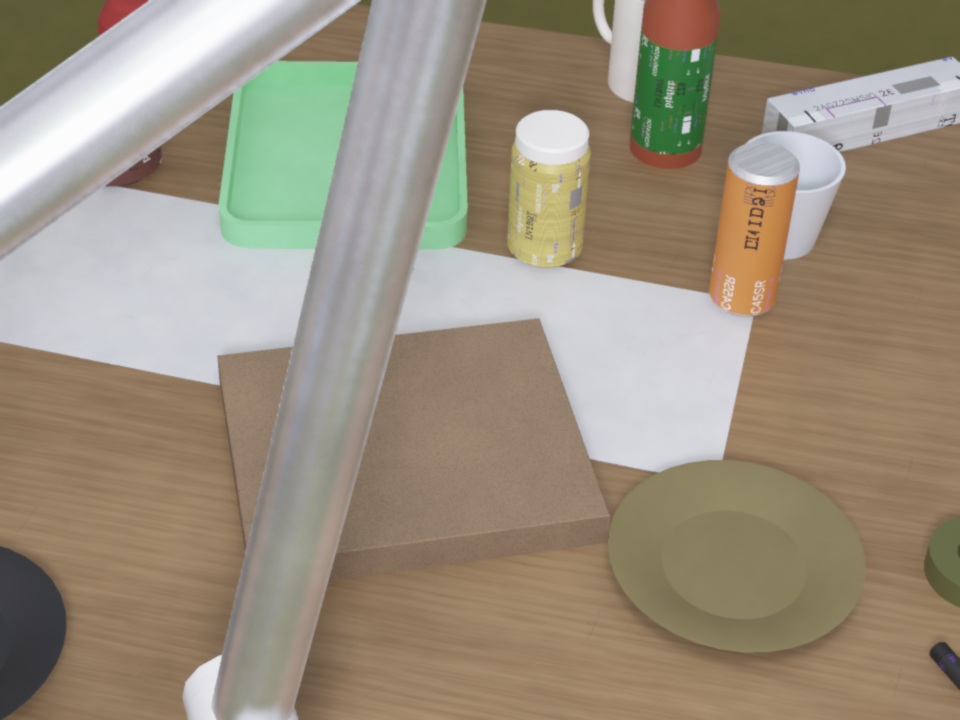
Estimate the distance from the camera to pixel x=698, y=571. Measure in cm.
Answer:
I'd estimate 119 cm.
From the camera's point of view, is the jar at x=548, y=188 more than 250 cm away? Return a boolean.
Answer:
False
At what distance from the camera does the can at x=753, y=228 appear, in cm?
Answer:
134 cm.
Checking: how far is the plate at x=736, y=556 from my camera right now, in cm?
Answer:
121 cm.
How much more distant from the viewpoint is pixel x=49, y=279 than pixel x=805, y=539, in cm?
Answer:
Something like 19 cm.
Using depth, how far is the can at x=753, y=228 from the jar at x=548, y=188, in cm?
Answer:
Straight line: 16 cm.
i need the depth for the box at x=441, y=451
Measure in cm.
Answer:
About 124 cm.
in the picture how much farther away pixel x=308, y=236 is than pixel x=410, y=532
Measure in cm.
Answer:
26 cm farther.
